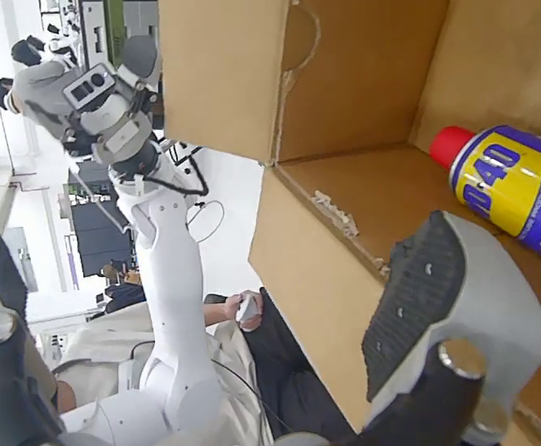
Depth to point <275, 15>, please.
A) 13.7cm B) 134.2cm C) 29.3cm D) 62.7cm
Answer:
C
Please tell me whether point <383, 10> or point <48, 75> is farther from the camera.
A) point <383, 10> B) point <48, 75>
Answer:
B
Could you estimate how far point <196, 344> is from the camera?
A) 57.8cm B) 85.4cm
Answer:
A
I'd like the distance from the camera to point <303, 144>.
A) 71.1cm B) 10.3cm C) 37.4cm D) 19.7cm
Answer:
C
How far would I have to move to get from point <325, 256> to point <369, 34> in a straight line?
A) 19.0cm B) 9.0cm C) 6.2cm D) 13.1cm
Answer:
A
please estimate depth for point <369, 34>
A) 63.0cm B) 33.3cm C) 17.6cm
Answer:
B
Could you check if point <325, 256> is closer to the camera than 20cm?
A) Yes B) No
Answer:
B
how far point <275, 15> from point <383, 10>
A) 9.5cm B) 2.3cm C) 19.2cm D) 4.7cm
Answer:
A
